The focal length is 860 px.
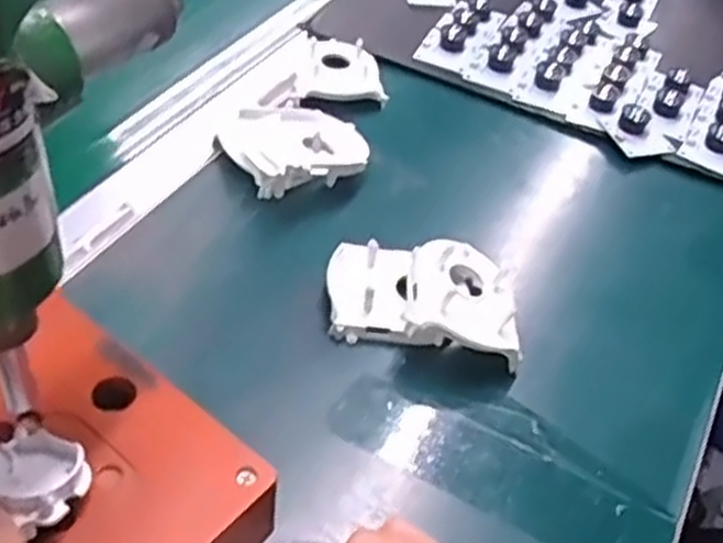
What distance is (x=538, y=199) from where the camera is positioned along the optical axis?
591 mm

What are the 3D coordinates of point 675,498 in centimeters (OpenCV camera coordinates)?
(15.7, 11.3, 43.0)

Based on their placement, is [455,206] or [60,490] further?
[455,206]

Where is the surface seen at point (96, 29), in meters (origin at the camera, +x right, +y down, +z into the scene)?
(-0.084, -0.077, 0.273)

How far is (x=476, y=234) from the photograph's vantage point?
56.9 cm

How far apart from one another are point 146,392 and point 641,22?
568mm

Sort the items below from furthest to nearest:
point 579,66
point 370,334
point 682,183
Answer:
1. point 579,66
2. point 682,183
3. point 370,334

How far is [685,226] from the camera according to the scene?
595 mm

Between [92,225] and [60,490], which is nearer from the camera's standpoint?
[60,490]

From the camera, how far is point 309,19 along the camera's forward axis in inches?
27.16

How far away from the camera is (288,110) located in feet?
1.880

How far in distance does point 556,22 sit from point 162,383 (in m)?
0.517

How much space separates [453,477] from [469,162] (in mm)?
243

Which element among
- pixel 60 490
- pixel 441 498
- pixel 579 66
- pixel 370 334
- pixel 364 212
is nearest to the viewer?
pixel 60 490

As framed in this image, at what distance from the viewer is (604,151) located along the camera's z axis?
2.046ft

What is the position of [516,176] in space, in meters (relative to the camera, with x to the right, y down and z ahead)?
(0.108, -0.066, 0.596)

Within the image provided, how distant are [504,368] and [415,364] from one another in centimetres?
4.9

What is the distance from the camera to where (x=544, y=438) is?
0.446 metres

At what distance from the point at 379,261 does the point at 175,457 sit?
0.669ft

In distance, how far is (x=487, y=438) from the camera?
1.462 feet

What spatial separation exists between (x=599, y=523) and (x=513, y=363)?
0.095m

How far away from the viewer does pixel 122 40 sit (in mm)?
278

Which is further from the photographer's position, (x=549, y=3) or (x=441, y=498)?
(x=549, y=3)
